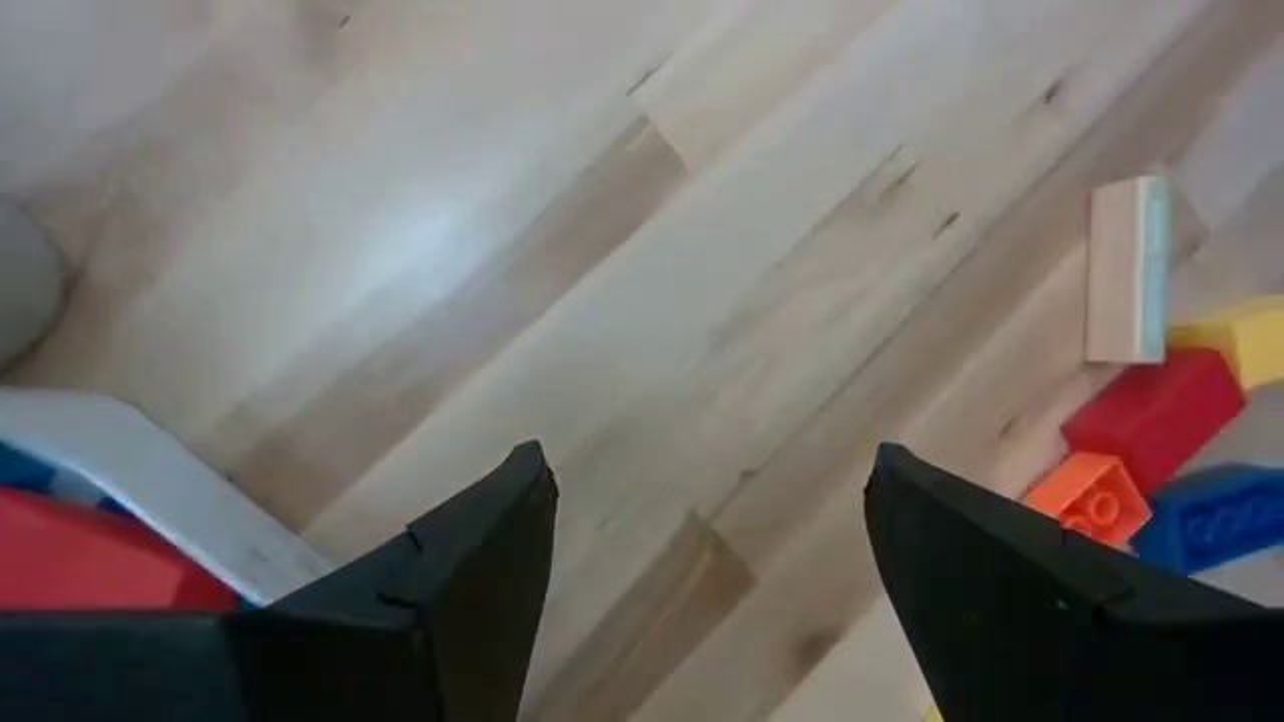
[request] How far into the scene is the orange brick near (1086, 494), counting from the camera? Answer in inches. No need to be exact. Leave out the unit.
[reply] 10
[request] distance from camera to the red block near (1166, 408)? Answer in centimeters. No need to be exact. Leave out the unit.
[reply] 26
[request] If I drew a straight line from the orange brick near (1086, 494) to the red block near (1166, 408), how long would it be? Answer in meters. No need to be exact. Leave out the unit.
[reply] 0.05
